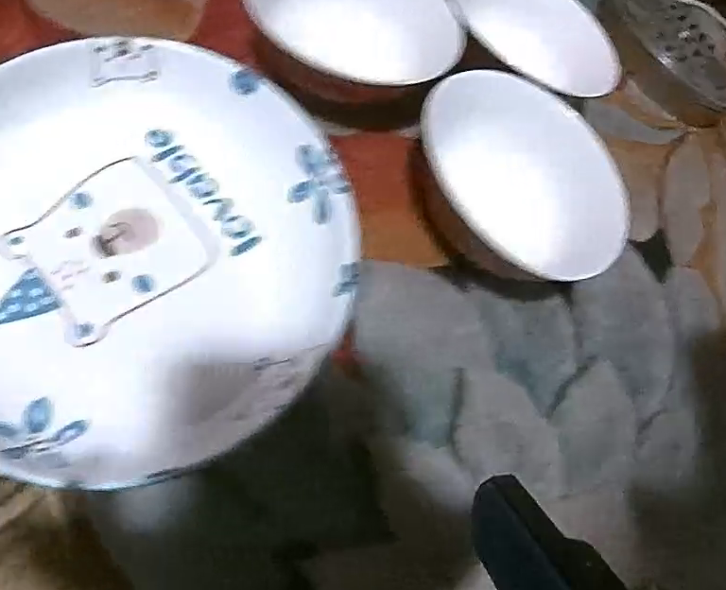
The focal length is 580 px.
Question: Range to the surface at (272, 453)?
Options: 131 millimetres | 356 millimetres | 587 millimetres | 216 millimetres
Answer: 216 millimetres

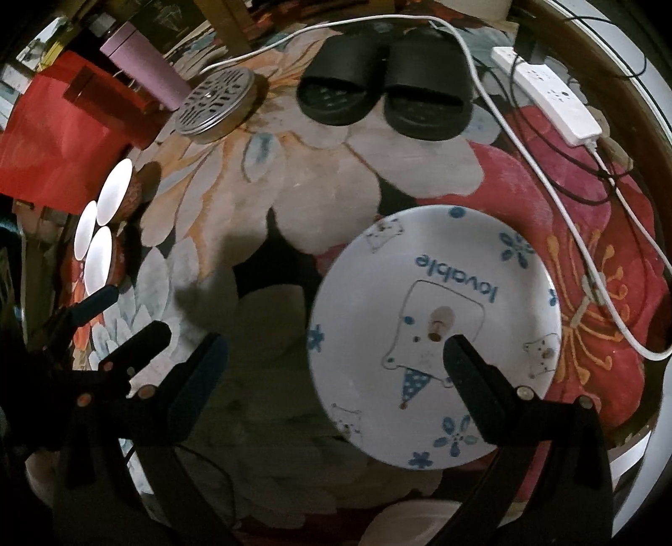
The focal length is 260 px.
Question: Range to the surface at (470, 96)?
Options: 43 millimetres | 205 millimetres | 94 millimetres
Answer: 205 millimetres

